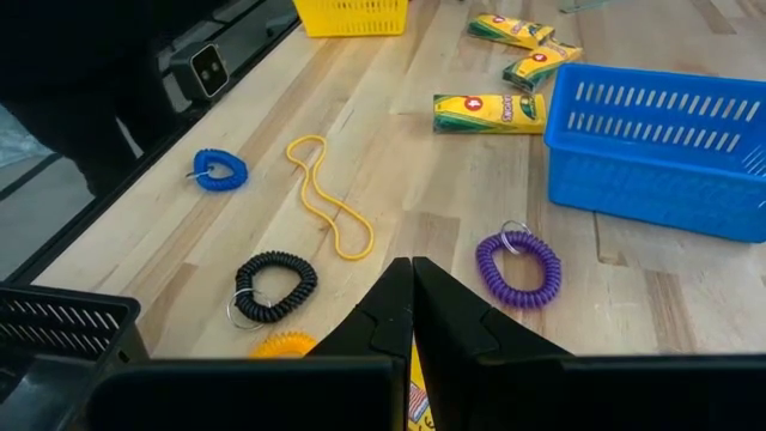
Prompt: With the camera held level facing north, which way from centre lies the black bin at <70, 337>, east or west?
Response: West.

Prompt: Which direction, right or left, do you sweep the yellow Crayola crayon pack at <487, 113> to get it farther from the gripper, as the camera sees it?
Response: Right.

